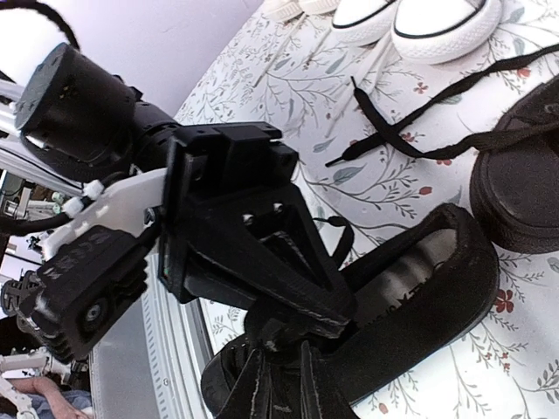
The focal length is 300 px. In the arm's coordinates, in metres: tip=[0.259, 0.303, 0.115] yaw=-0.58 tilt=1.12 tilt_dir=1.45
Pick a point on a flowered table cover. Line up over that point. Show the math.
Flowered table cover: at (498, 373)
Spot straight below the gripper: (364, 353)
Gap right in the image ≈ 0.060 m
Gap up in the image ≈ -0.025 m
Image right, in the arm's axes = (cos(yaw), sin(yaw)) = (cos(-0.58), sin(-0.58)) = (0.836, -0.548)
Image up, in the arm's axes = (-sin(yaw), cos(yaw)) = (0.548, 0.836)
Move = gap right × image right + gap up × image up = 0.060 × (0.836, -0.548) + (-0.025) × (0.548, 0.836) = (0.036, -0.054) m
Goal = tip + move = (0.259, 0.303) + (0.036, -0.054) = (0.295, 0.249) m
Distance to move = √(0.036² + (-0.054)²) = 0.065 m
Already lined up (within 0.02 m)? 0.065 ≥ 0.02, so no
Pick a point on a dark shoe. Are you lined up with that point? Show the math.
Dark shoe: at (515, 178)
Spot straight below the gripper: (364, 353)
Gap right in the image ≈ 0.093 m
Gap up in the image ≈ 0.063 m
Image right, in the arm's axes = (cos(yaw), sin(yaw)) = (cos(-0.58), sin(-0.58)) = (0.836, -0.548)
Image up, in the arm's axes = (-sin(yaw), cos(yaw)) = (0.548, 0.836)
Move = gap right × image right + gap up × image up = 0.093 × (0.836, -0.548) + 0.063 × (0.548, 0.836) = (0.112, 0.002) m
Goal = tip + move = (0.259, 0.303) + (0.112, 0.002) = (0.371, 0.305) m
Distance to move = √(0.112² + 0.002²) = 0.112 m
Lined up (within 0.02 m)? 0.112 ≥ 0.02, so no
